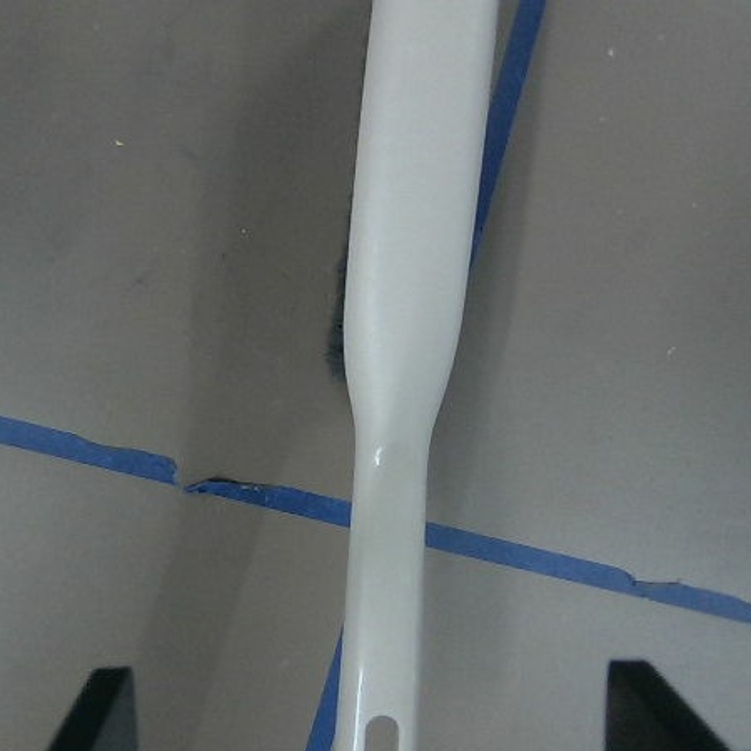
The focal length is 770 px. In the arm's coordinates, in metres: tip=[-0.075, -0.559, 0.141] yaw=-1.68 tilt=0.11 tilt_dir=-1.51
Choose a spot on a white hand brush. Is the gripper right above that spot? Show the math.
White hand brush: at (429, 45)
Where the gripper would land: (302, 526)
Gap right in the picture ≈ 0.035 m
Gap up in the picture ≈ 0.159 m
Picture right, in the arm's axes = (cos(yaw), sin(yaw)) = (cos(-1.68), sin(-1.68)) = (-0.109, -0.994)
Picture up, in the arm's axes = (-sin(yaw), cos(yaw)) = (0.994, -0.109)
Move = gap right · picture right + gap up · picture up = 0.035 · (-0.109, -0.994) + 0.159 · (0.994, -0.109) = (0.154, -0.052) m
Target = tip + move = (-0.075, -0.559) + (0.154, -0.052) = (0.079, -0.611) m
Length of the move = √(0.154² + (-0.052)²) = 0.163 m
Lined up (within 0.02 m)? 0.163 ≥ 0.02, so no
